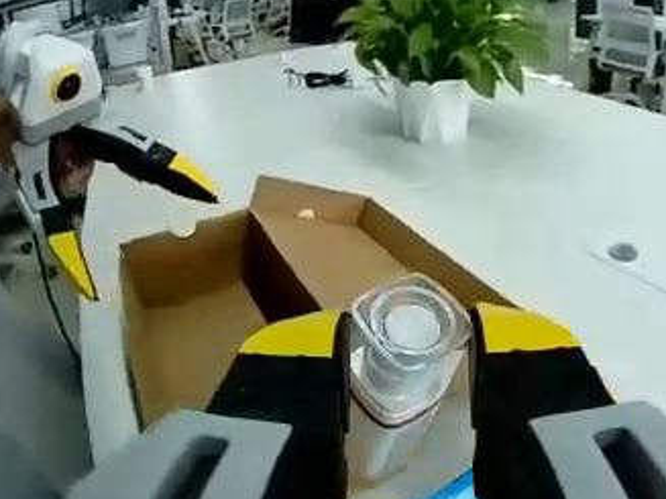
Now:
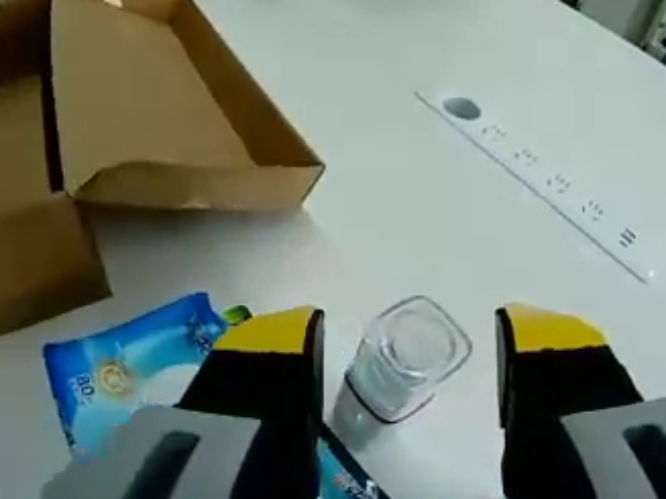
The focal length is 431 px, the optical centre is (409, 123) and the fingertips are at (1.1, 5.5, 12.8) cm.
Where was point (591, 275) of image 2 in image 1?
out of view
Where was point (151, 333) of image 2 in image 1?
[465, 488]
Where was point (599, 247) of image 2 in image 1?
out of view
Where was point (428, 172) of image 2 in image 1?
[616, 314]
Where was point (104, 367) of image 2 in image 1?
out of view
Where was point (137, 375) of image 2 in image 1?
out of view
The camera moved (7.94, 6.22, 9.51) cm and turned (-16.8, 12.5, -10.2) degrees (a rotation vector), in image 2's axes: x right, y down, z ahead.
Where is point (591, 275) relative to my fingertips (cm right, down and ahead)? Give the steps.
Same point in image 1: out of view, so can't triangulate
Estimated depth ≈ 30.3 cm
Right of the camera ≈ 14.4 cm
Down from the camera ≈ 12.1 cm
Offset = (right, down, depth) - fingertips = (14.4, 12.1, 30.3) - (1.1, 5.5, 12.8) = (13.3, 6.6, 17.5) cm
Between the fingers? no
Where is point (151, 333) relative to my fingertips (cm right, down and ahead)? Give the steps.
Same point in image 1: (465, 488)
Lens distortion: too large to triangulate
Estimated depth ≈ 16.2 cm
Right of the camera ≈ -12.4 cm
Down from the camera ≈ 10.1 cm
Offset = (right, down, depth) - fingertips = (-12.4, 10.1, 16.2) - (1.1, 5.5, 12.8) = (-13.5, 4.6, 3.4) cm
Between the fingers? no
